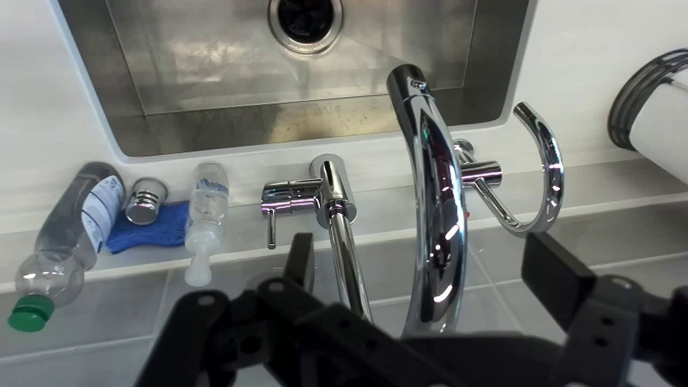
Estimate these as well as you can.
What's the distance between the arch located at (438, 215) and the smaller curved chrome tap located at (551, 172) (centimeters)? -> 21.7 centimeters.
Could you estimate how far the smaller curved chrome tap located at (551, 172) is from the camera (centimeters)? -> 38.4 centimeters.
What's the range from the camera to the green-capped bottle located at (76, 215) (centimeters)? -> 43.7 centimeters.
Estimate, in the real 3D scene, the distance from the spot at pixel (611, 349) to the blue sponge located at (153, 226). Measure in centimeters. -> 54.4 centimeters.
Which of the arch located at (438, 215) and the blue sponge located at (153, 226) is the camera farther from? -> The blue sponge.
